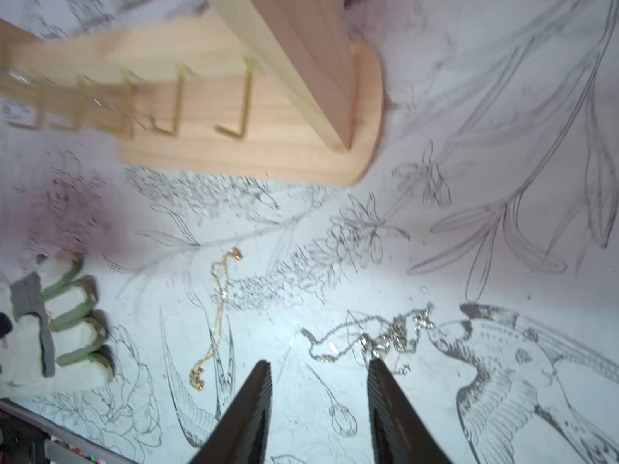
depth to pixel x=12, y=328:
35 cm
viewer distance to pixel x=208, y=192:
23 cm
how much farther pixel x=82, y=394 is than pixel x=484, y=333:
15 cm
pixel x=349, y=392 vs pixel x=460, y=108 farther:
pixel x=349, y=392
pixel x=273, y=265 depth value:
21 cm
Distance (pixel x=460, y=108, pixel x=12, y=328):
55 cm
pixel x=349, y=392 ↔ pixel x=484, y=333 distance:
10 cm
d(pixel x=273, y=265, pixel x=82, y=394):
29 cm
